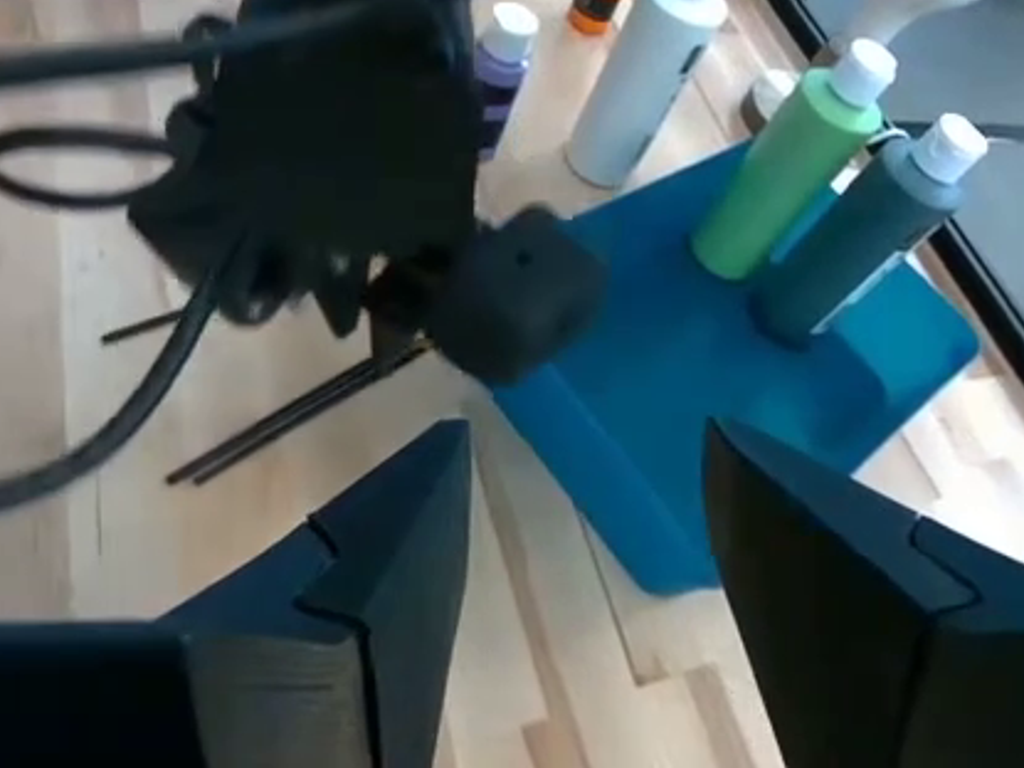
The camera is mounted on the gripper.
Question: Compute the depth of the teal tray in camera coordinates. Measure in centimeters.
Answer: Roughly 44.7 cm from the viewpoint.

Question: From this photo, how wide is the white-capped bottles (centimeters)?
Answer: I'd put it at 4.8 cm.

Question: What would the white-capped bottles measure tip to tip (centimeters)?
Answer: Estimated 16.2 cm.

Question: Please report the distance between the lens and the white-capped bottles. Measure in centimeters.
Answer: Estimated at 43.5 cm.

